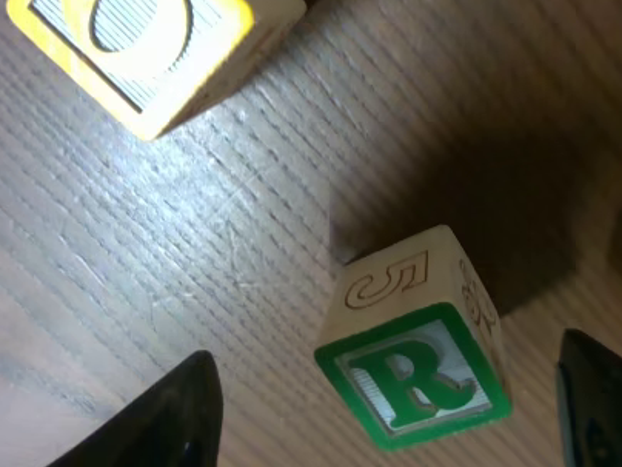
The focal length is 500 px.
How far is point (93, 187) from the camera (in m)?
0.122
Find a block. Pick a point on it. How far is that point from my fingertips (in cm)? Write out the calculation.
Where the fingertips would meet: pixel (372, 383), depth: about 9.5 cm
Block: pixel (407, 355), depth: about 9.2 cm
Ahead = object depth - fingertip depth = 9.2 - 9.5 = -0.3 cm
Right of the fingertips: about 0.6 cm
Down from the fingertips: about -0.6 cm
Distance = sqrt(ahead^2 + right^2 + down^2) = sqrt((-0.3)^2 + 0.6^2 + (-0.6)^2) = 0.9 cm
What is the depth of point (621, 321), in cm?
11.9
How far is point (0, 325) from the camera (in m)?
0.145
